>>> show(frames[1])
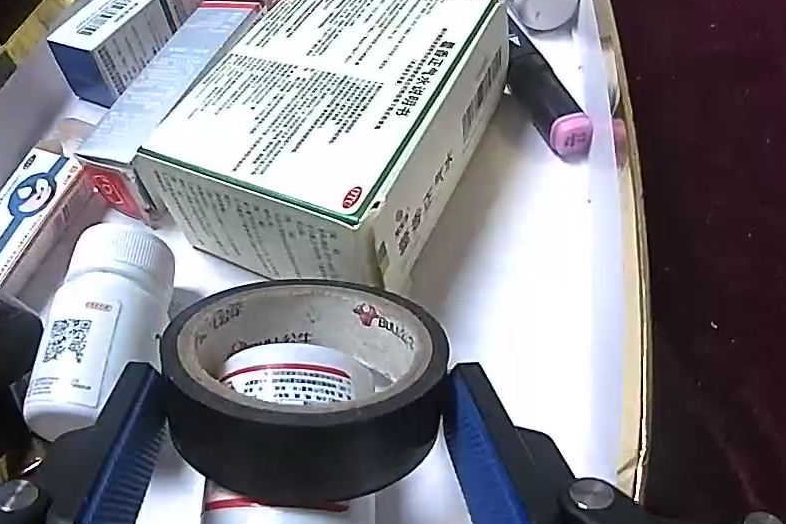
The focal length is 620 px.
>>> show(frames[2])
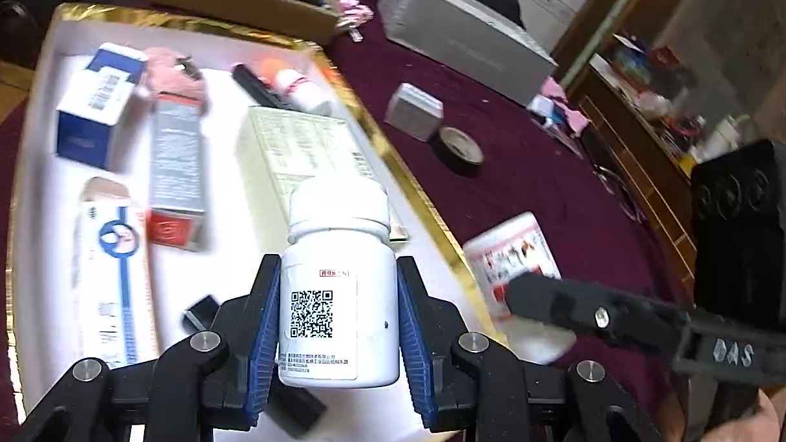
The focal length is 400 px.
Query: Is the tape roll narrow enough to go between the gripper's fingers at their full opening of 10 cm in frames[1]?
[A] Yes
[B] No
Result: [A] Yes
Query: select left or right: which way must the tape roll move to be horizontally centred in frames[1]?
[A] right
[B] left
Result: [A] right
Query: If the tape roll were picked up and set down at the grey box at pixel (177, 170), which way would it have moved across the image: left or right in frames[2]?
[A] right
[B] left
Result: [B] left
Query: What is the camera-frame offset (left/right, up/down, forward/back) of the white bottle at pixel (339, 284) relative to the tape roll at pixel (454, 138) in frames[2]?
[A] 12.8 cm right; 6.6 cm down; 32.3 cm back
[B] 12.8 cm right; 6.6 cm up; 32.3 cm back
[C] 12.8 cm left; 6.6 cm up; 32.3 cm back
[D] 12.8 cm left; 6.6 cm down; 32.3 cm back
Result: [D] 12.8 cm left; 6.6 cm down; 32.3 cm back
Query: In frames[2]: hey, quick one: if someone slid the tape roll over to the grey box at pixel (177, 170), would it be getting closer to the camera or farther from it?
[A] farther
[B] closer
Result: [B] closer
